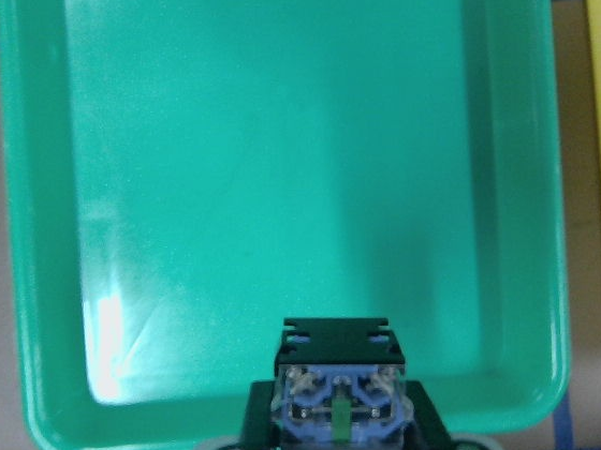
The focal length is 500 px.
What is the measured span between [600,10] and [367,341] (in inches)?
7.57

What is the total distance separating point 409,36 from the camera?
0.822 feet

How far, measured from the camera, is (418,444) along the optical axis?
11.6 centimetres

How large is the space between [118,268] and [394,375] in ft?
0.543

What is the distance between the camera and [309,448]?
0.113 metres

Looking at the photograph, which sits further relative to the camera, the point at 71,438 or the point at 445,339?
the point at 445,339

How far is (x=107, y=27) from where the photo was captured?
0.799ft

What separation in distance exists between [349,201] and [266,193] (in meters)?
0.041

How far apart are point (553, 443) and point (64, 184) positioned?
0.909 ft

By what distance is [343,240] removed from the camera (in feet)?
0.817

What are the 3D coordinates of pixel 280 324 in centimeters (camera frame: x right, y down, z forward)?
(-1.0, 5.0, 24.9)

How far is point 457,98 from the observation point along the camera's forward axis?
0.823ft

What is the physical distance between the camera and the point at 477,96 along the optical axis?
25.1 cm

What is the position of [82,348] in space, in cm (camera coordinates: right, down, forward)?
(-10.7, 6.1, 24.3)

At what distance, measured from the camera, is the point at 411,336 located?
25.0cm

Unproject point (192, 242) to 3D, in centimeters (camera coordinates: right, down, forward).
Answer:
(-5.3, 0.9, 24.7)

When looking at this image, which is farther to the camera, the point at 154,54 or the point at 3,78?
the point at 154,54

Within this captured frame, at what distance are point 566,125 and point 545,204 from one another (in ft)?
0.171

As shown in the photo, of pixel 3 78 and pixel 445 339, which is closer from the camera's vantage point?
pixel 3 78

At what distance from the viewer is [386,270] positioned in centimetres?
24.9

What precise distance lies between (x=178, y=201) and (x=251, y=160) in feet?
0.136
